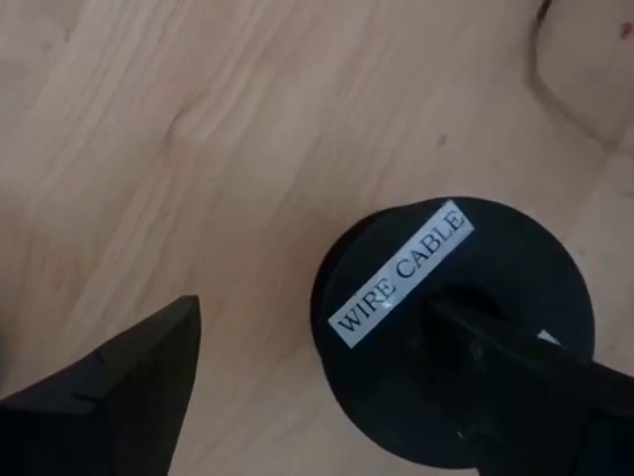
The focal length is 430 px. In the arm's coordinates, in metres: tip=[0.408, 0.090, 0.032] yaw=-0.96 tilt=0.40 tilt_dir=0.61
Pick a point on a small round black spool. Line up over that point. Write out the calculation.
Small round black spool: pixel (511, 269)
Going straight down, the gripper lands at: (314, 316)
Offset right in the picture: about 0.047 m
Offset up in the picture: about 0.012 m
Picture right, in the arm's axes = (cos(yaw), sin(yaw)) = (cos(-0.96), sin(-0.96)) = (0.574, -0.819)
Picture up, in the arm's axes = (-sin(yaw), cos(yaw)) = (0.819, 0.574)
Move = offset right * picture right + offset up * picture up = 0.047 * (0.574, -0.819) + 0.012 * (0.819, 0.574) = (0.037, -0.032) m
Goal = tip + move = (0.408, 0.090) + (0.037, -0.032) = (0.445, 0.058) m
Distance to move = sqrt(0.037^2 + (-0.032)^2) = 0.049 m
Lined up before moving (within 0.02 m)? 0.049 >= 0.02, so no
